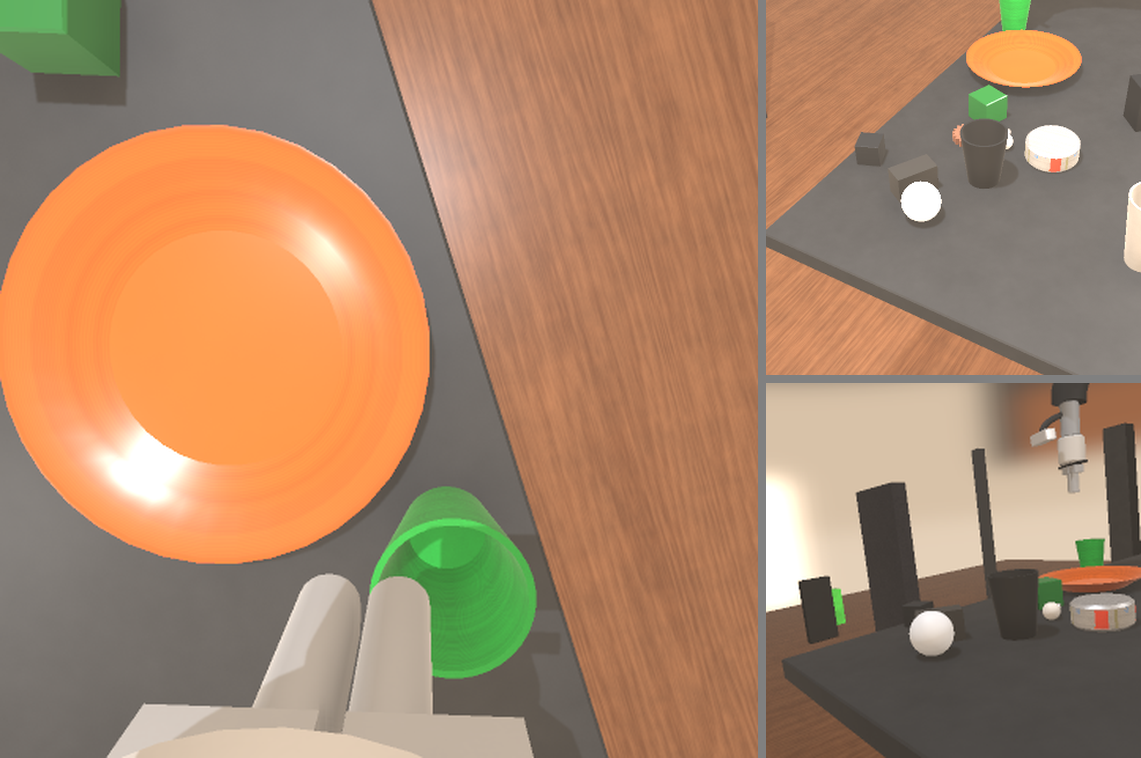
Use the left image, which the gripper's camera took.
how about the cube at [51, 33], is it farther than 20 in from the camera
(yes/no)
no

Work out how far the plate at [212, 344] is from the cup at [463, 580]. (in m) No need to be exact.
0.18 m

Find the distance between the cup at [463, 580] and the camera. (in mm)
299 mm

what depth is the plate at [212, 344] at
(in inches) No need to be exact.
12 in

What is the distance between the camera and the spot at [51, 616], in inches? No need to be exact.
13 in

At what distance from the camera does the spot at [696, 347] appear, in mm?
892 mm

